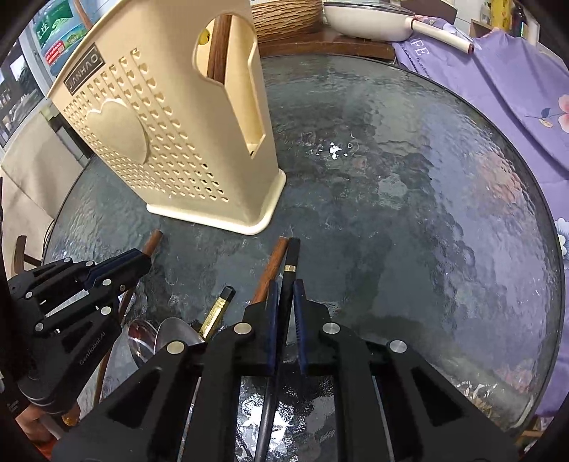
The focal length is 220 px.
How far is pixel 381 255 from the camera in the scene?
0.14 meters

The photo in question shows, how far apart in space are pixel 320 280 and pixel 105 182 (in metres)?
0.33

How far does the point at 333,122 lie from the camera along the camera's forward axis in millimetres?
212

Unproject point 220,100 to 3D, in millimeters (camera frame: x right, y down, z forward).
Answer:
(-26, -54, 77)

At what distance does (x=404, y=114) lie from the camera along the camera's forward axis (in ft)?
0.68

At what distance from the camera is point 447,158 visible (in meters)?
0.17

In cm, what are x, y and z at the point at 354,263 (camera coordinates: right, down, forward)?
(4.5, 2.2, 13.5)

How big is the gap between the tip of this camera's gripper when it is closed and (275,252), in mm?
27

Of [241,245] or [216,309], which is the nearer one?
[216,309]

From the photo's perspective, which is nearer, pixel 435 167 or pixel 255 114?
pixel 255 114

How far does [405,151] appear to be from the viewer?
0.18 metres

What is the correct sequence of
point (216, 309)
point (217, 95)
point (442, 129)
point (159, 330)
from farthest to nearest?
point (442, 129) > point (216, 309) > point (159, 330) > point (217, 95)

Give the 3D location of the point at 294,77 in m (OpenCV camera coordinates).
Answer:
(0.018, -0.249, 0.296)

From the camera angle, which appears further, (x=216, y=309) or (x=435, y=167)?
(x=435, y=167)

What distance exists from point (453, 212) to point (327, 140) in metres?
0.13

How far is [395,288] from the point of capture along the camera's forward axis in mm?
122

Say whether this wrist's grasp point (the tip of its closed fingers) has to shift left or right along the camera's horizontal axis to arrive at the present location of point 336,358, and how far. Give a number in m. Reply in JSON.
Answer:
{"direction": "right", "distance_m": 0.017}

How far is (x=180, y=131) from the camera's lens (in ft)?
0.27

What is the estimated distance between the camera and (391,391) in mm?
49

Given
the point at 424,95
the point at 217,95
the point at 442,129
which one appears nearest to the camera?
the point at 217,95

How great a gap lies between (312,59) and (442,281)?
1.457ft

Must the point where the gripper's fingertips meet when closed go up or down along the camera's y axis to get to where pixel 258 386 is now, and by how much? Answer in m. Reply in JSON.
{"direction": "down", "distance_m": 0.056}

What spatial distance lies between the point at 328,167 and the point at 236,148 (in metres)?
0.10

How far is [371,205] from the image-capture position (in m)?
0.15

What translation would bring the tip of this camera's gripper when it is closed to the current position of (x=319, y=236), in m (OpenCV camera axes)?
(0.023, -0.032, 0.020)

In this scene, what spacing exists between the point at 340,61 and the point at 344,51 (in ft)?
0.64

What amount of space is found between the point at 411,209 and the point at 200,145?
0.15 metres
